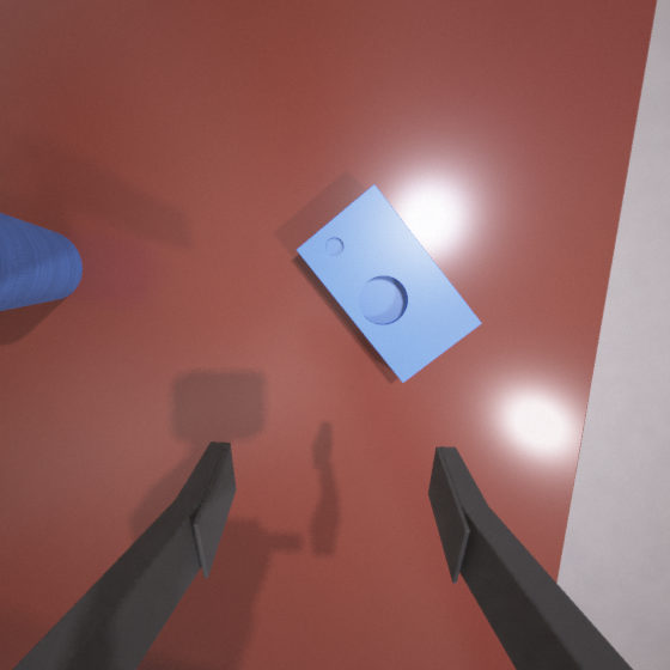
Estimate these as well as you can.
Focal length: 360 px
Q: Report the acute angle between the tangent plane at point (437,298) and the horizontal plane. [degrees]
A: 0 degrees
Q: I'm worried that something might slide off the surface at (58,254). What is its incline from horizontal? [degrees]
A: 83 degrees
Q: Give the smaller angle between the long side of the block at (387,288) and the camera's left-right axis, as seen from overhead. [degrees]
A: 51 degrees
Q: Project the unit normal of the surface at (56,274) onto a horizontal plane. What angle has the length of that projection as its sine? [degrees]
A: 83 degrees
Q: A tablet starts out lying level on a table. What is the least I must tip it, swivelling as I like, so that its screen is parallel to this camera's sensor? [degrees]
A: 8 degrees
